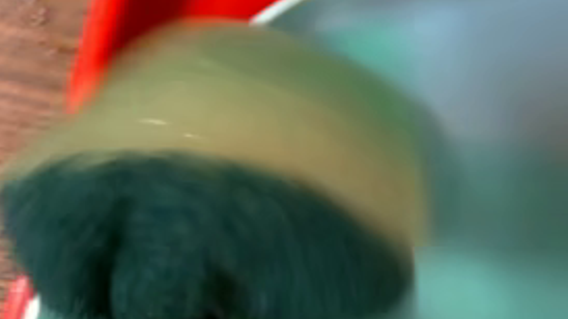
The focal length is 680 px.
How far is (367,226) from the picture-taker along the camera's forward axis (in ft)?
0.39

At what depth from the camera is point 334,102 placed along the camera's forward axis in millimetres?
112

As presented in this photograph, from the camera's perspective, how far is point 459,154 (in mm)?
124

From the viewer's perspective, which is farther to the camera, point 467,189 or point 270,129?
point 467,189

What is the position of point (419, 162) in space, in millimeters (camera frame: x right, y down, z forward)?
(23, 0, 123)

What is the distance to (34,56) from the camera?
0.11 meters

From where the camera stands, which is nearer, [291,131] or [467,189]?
[291,131]

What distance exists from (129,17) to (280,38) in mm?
25

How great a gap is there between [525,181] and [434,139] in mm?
19

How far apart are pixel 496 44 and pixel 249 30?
4.0cm

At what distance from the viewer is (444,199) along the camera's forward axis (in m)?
0.13

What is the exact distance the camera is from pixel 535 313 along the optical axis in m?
0.14

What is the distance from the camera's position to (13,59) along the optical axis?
0.11m

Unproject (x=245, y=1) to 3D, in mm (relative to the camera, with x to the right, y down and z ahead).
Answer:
(-6, -26, 112)

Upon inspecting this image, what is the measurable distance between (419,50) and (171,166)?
0.05 m

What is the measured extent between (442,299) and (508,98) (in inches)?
1.54

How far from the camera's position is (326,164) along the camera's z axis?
11.1cm

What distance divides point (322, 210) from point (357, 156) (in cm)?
1.2

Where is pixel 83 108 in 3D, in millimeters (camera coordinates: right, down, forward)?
(-31, -8, 102)

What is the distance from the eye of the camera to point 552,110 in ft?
0.40
